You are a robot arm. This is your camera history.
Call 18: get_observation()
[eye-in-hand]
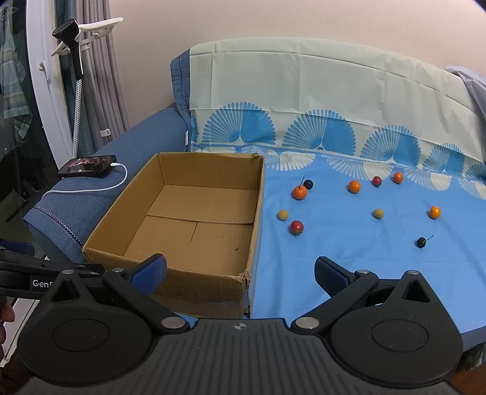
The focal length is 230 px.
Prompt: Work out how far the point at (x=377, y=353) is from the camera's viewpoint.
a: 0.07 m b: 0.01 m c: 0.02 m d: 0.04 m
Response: d

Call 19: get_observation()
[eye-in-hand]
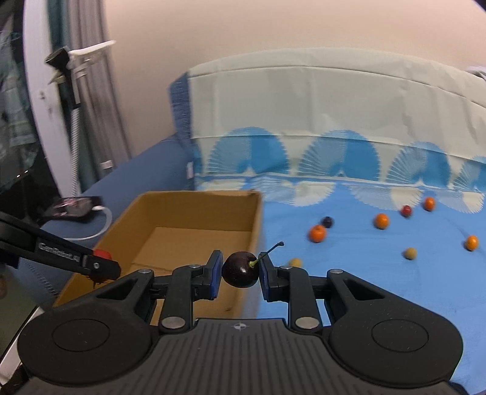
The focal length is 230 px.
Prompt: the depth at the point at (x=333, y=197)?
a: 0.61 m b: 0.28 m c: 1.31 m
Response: a

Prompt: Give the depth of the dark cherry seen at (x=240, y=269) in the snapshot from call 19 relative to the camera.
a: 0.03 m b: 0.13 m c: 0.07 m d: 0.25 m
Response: b

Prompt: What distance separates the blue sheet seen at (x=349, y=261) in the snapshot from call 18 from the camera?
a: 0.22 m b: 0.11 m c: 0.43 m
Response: c

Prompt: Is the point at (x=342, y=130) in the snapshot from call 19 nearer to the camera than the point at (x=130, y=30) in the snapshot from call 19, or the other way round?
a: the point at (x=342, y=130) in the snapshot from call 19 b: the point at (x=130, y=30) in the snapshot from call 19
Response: a

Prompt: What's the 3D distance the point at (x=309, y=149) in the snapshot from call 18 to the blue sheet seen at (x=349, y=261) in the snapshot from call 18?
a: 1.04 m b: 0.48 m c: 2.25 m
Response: b

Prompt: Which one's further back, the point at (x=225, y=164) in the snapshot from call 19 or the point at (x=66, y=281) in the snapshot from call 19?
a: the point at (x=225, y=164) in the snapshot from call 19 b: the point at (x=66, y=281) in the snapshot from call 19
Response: a

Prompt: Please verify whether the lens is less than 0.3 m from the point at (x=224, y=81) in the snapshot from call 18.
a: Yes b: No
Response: b

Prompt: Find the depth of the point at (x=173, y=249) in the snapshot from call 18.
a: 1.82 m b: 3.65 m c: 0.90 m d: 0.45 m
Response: d

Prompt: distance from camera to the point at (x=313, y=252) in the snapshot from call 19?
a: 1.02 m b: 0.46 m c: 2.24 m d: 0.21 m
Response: b

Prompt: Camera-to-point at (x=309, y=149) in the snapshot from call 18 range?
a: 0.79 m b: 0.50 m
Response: a

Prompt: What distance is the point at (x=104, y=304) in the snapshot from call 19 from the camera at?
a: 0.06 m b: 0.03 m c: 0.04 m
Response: a

